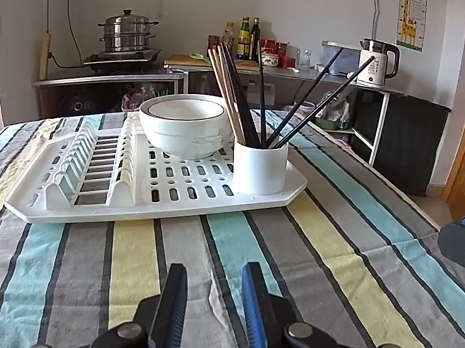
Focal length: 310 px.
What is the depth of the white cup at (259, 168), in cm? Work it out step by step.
True size ≈ 6.4 cm
Opposite edges: (233, 165), (285, 171)
Apparent size = √((285 - 233)² + (171 - 165)²) = 52 px
Distance from the camera = focal length × true size / apparent size = 310 × 6.4 / 52 = 38.2 cm
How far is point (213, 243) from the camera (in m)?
0.306
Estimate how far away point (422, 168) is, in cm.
173.3
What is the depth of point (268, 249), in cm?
30.0
